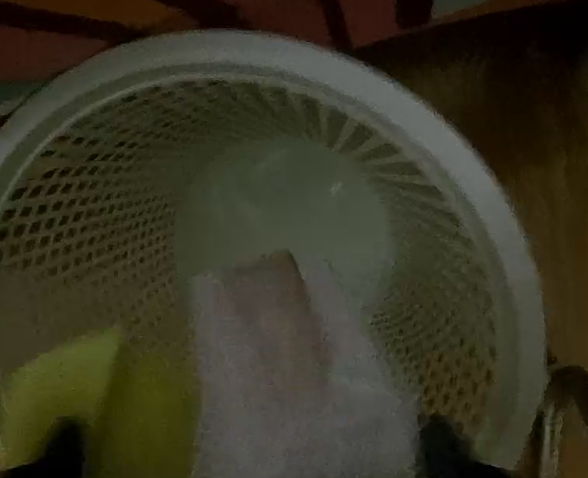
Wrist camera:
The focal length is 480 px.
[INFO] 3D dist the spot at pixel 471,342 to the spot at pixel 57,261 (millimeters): 212
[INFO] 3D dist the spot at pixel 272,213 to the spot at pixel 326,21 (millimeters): 202
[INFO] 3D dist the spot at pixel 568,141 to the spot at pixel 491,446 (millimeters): 289
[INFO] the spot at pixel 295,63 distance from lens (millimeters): 141
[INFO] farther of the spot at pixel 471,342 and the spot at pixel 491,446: spot at pixel 471,342
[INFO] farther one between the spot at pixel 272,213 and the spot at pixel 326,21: spot at pixel 272,213
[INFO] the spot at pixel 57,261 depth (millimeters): 235
